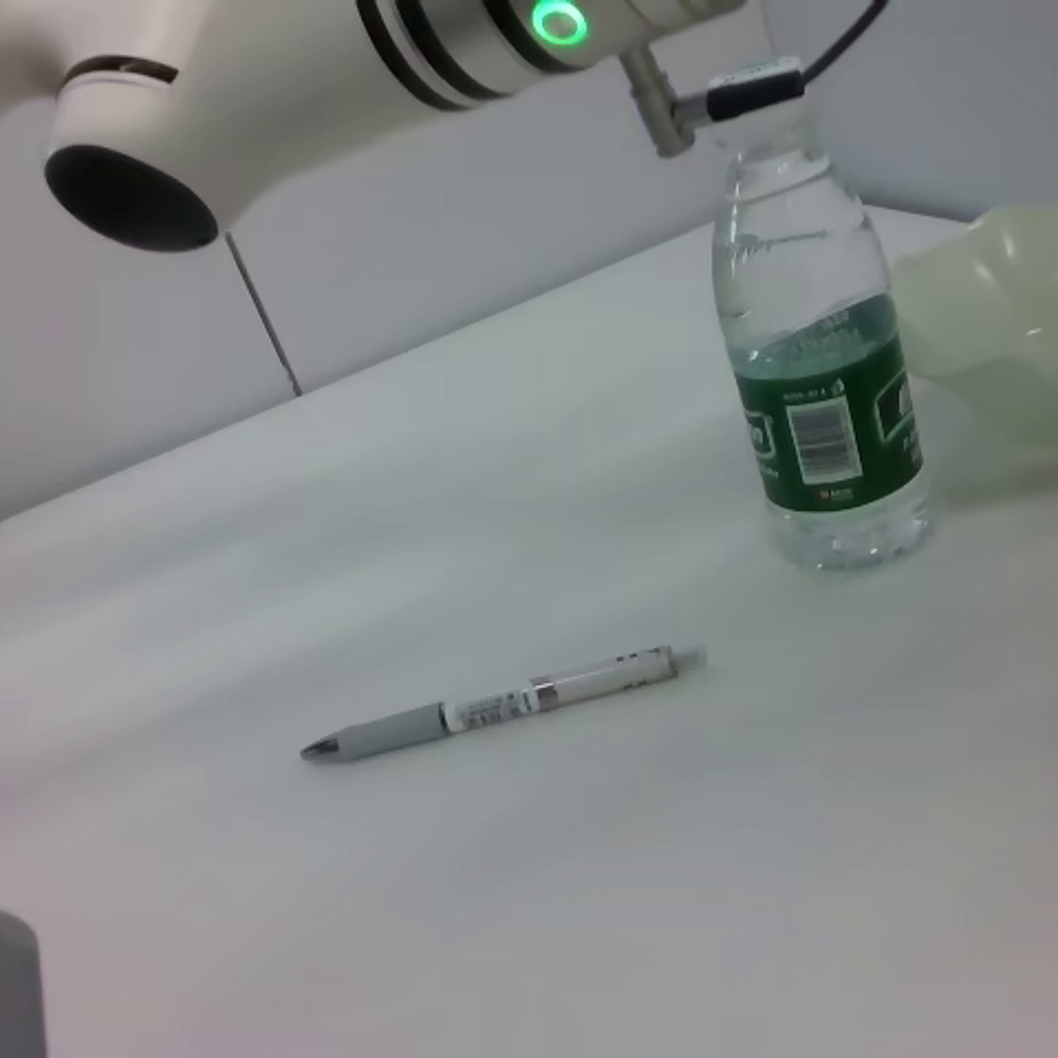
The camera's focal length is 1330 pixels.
What gripper opening do I need for the bottle at x=807, y=314? 5.9 centimetres, roughly.
Longest visible extent of the bottle at x=807, y=314? Around 16.6 centimetres, longest side.
Q: distance between the white pen at x=651, y=666 and the bottle at x=807, y=314? Looks like 13.2 centimetres.
